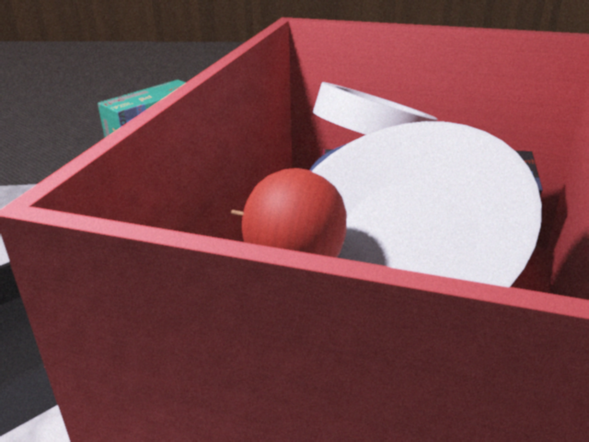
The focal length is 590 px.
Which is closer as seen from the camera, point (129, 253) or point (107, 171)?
point (129, 253)

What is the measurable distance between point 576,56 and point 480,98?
0.285 ft

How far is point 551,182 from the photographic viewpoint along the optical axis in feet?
1.893

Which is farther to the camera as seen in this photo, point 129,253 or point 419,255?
point 419,255

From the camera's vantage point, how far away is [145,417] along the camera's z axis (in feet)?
1.014

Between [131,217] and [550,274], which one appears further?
[550,274]

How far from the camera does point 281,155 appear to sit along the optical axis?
61.6 cm

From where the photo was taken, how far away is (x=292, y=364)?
254 millimetres

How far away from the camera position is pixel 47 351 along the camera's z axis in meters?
0.306

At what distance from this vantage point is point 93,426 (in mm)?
330

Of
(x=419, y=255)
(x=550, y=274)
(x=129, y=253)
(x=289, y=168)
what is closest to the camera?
(x=129, y=253)

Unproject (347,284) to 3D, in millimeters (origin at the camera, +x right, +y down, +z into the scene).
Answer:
(20, 24, 222)

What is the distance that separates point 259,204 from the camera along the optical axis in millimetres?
326

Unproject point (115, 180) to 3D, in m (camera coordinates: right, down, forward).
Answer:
(-0.102, -0.023, 0.334)

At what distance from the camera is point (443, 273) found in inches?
13.45

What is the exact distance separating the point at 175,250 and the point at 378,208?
7.20 inches

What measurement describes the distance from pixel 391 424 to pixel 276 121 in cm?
38.7

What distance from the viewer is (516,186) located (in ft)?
1.116

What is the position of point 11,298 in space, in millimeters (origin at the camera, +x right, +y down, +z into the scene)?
(-269, 74, 557)

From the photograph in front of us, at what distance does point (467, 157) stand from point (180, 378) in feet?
0.724

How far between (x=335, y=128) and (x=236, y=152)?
15.8cm

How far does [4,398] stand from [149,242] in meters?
0.256

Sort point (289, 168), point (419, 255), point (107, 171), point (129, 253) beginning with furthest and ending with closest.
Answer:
point (289, 168)
point (419, 255)
point (107, 171)
point (129, 253)
